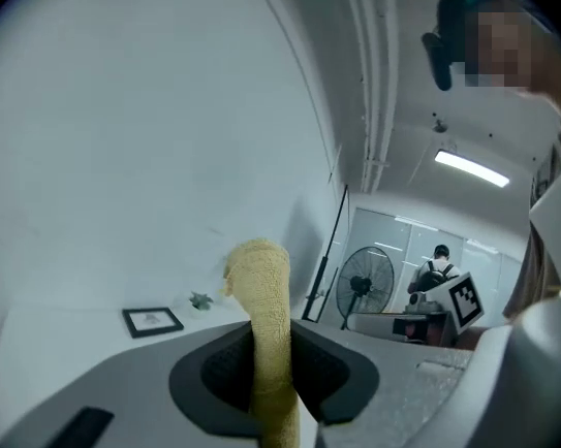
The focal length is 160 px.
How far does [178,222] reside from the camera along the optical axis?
1.401 ft

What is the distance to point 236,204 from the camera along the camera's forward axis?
0.64 m

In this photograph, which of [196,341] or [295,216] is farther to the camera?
[295,216]

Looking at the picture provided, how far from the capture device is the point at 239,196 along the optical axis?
0.64 m

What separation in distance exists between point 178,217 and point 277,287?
0.46 metres

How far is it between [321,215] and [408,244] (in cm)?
207.3

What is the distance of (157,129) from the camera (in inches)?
12.30

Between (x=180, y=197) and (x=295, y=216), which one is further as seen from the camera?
(x=295, y=216)

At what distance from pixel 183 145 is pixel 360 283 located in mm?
1713

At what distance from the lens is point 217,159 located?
1.662 feet

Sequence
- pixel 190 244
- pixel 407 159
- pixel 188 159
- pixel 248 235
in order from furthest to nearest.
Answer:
pixel 407 159 → pixel 248 235 → pixel 190 244 → pixel 188 159

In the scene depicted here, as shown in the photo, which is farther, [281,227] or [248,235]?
[281,227]

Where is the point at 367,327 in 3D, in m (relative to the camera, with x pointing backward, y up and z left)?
(-0.156, -0.127, -0.110)

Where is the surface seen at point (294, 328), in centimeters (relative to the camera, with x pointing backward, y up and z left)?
(-8.2, -6.3, -0.9)

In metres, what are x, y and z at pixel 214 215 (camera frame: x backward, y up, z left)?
(-0.547, 0.035, 0.242)

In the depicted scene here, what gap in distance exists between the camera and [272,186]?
841mm

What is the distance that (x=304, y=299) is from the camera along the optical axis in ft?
6.99

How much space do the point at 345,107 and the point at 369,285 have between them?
7.410 ft

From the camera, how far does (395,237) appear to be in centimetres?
263.8

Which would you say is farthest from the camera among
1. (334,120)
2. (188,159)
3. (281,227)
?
(334,120)

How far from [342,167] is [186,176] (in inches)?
100.27

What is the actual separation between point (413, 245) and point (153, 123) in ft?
11.96

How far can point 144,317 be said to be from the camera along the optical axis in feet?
0.99
